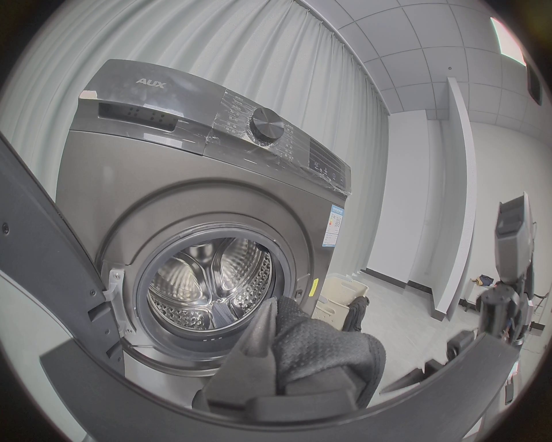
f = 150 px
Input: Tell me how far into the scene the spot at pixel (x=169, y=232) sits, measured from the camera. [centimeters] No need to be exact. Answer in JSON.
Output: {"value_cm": 19}
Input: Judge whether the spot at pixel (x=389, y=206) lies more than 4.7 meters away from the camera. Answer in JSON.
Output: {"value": false}
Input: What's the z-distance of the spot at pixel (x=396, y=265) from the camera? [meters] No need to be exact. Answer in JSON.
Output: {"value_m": 1.84}
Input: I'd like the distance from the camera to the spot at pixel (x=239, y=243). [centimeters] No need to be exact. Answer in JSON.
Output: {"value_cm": 58}
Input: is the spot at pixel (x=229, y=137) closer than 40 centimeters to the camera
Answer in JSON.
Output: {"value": true}
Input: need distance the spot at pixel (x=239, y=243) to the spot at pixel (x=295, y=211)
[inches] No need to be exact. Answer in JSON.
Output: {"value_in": 14}
